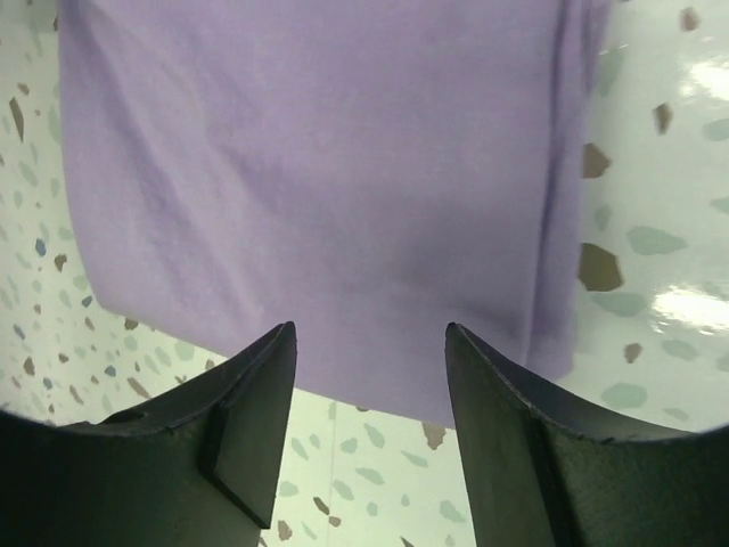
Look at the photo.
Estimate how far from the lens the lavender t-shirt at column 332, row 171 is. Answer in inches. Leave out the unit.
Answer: 7.6
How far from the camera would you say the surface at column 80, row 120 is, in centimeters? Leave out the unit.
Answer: 25.1
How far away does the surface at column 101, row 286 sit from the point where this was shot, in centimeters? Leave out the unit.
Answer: 29.3
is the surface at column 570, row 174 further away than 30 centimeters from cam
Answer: nope
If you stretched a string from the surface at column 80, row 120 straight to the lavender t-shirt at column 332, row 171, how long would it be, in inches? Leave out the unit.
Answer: 6.5
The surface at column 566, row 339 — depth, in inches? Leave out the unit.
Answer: 6.9
